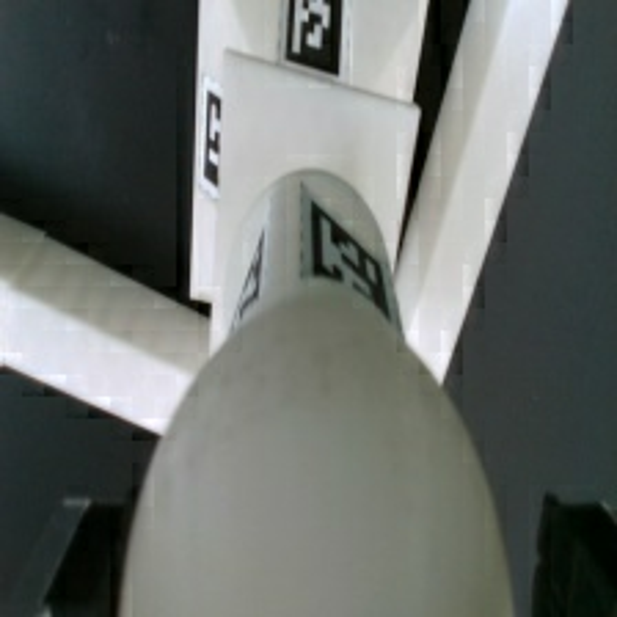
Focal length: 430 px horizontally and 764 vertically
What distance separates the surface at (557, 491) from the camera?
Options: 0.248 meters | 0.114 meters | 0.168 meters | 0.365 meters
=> 0.248 meters
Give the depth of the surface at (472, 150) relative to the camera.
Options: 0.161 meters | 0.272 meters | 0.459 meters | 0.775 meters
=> 0.161 meters
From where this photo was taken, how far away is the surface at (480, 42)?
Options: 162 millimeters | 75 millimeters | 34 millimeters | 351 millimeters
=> 162 millimeters
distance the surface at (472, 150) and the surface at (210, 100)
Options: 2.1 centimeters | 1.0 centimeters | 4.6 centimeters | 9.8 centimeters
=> 9.8 centimeters
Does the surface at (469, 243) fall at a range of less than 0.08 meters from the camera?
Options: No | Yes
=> No
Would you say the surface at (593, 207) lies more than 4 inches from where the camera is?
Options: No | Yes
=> Yes
